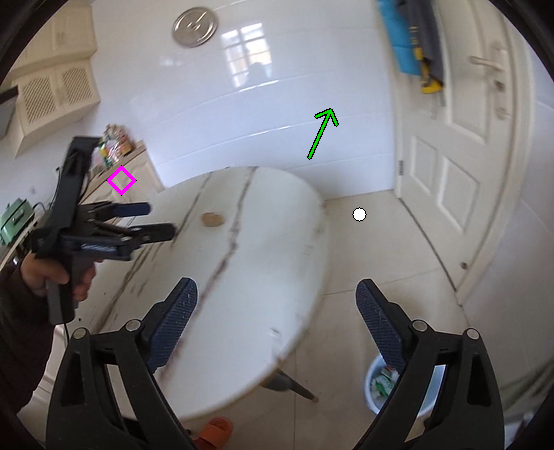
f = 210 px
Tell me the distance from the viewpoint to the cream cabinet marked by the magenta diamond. About 1101 mm
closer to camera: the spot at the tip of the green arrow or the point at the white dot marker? The spot at the tip of the green arrow
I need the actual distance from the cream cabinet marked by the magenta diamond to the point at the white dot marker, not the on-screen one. About 1585 mm
